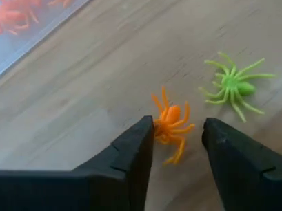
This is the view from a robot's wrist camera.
Question: In this camera frame, is the lime-green spider at (x=234, y=87) above or below where the gripper is pointing, i.e. should it move up or down?
Answer: up

Question: What's the distance from the claw tips to the orange spider at (x=172, y=121), in centimeters?
Answer: 0.6 cm

Question: The lime-green spider at (x=234, y=87) sits on which side of the fingers, left or right?
Answer: right

